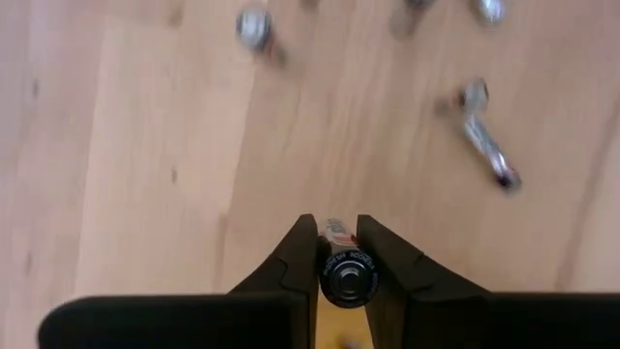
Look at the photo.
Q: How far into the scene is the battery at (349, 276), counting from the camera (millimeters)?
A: 74mm.
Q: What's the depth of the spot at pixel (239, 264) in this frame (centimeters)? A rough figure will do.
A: 19cm.
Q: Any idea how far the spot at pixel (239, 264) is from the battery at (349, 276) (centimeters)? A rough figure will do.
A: 13cm.
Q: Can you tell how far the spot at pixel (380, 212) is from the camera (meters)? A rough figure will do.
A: 0.18m.
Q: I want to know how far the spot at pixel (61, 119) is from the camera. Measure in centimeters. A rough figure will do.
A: 19cm.
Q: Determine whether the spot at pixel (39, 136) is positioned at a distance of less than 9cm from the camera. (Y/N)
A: N.
